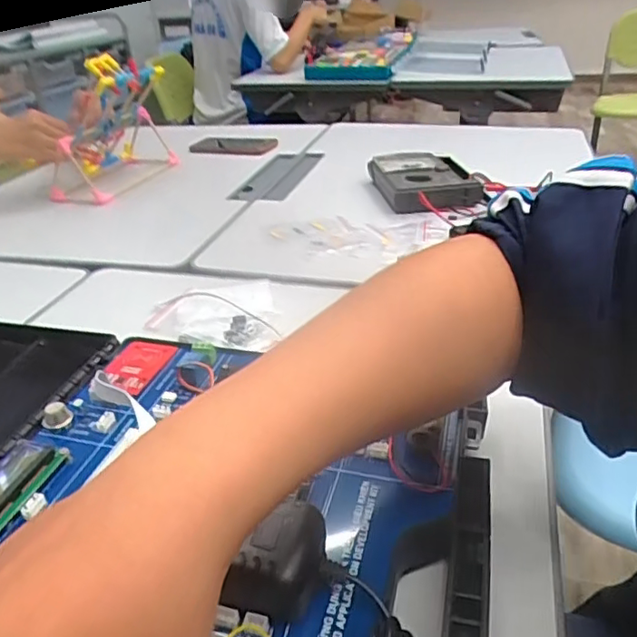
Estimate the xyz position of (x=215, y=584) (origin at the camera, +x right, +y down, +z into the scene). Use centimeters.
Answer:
(-3.0, 7.9, 17.1)

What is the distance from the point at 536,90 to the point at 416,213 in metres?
0.915

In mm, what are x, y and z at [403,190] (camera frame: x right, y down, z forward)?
(108, -163, 739)

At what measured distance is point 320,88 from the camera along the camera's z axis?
1.517m

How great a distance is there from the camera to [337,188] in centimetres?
83.3

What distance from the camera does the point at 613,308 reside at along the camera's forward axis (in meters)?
0.233

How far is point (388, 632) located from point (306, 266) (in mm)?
444

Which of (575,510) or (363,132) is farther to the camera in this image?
(363,132)

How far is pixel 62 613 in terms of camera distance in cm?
15.5

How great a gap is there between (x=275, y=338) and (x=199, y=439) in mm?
354

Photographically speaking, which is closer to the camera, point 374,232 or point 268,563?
point 268,563

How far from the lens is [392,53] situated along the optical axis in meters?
1.735

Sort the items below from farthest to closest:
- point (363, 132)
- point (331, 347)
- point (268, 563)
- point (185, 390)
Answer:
point (363, 132)
point (185, 390)
point (268, 563)
point (331, 347)

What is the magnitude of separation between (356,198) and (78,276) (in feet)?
1.220

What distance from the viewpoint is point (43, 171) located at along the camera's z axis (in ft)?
2.863

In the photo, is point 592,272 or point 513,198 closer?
point 592,272

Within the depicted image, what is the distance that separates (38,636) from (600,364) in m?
0.224

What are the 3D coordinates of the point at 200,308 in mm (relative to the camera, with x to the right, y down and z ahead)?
(-113, -10, 558)

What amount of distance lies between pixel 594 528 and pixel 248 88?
1.493 metres

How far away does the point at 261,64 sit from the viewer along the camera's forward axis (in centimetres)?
179.7

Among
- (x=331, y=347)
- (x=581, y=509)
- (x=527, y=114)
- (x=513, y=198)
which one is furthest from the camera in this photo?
(x=527, y=114)

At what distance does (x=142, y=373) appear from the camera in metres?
0.427

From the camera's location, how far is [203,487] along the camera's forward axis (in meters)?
0.172
